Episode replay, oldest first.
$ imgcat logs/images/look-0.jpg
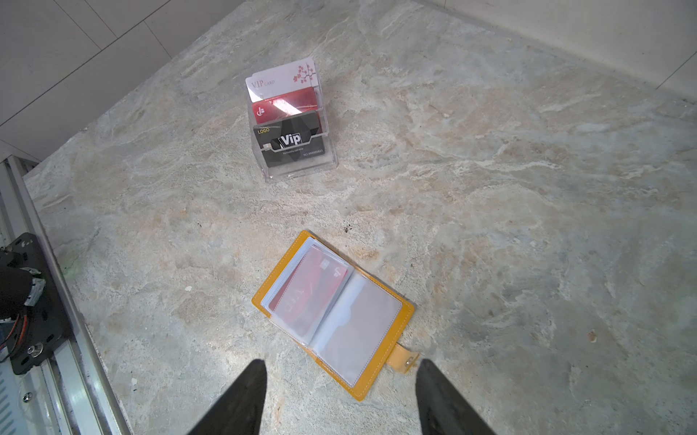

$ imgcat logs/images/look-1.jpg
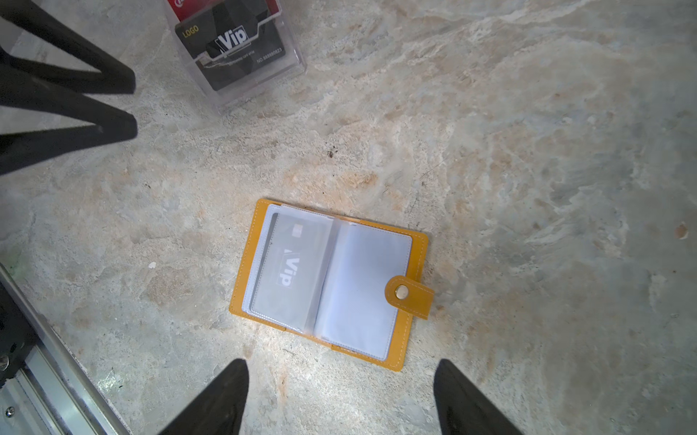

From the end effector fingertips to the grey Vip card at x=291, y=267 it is 13 centimetres.
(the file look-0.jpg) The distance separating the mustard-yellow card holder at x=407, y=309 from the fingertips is 19 centimetres.
